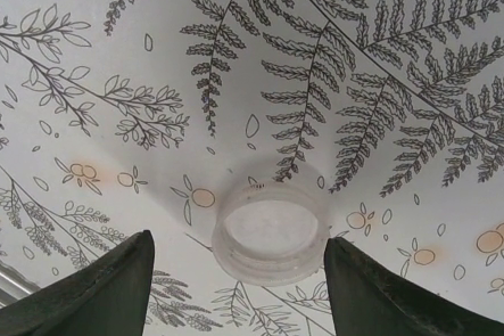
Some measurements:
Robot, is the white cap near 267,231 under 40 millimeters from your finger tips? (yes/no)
yes
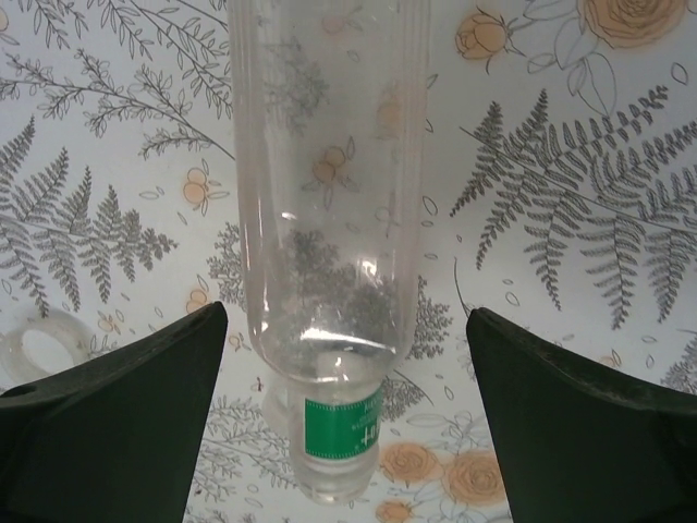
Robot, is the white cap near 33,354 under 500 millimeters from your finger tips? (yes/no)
yes
